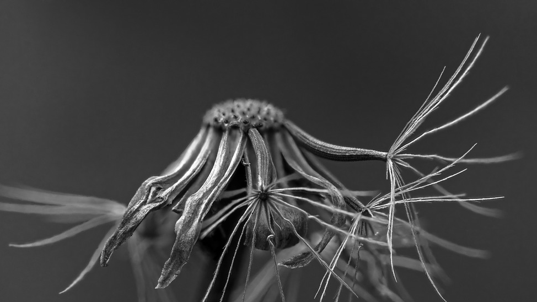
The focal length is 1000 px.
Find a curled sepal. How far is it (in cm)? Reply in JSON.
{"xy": [200, 206], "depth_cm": 7.7}
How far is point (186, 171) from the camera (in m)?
0.082
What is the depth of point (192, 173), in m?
0.080
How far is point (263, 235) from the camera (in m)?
0.078
